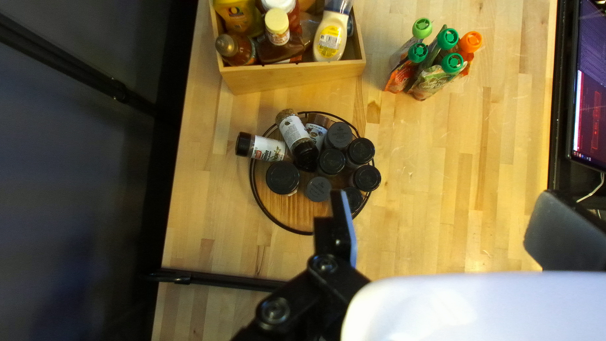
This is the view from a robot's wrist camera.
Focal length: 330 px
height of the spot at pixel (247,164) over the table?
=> 0.0 centimeters
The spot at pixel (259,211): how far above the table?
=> 0.0 centimeters
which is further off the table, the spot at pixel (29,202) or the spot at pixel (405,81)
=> The spot at pixel (29,202)
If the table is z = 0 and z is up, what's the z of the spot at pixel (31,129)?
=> 16.9 centimeters
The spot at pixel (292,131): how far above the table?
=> 10.0 centimeters
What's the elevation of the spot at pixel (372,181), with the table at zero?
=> 13.5 centimeters
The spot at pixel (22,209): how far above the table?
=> 16.7 centimeters
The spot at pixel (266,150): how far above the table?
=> 8.5 centimeters
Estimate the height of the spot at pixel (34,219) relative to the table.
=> 14.4 centimeters
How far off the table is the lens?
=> 68.0 centimeters
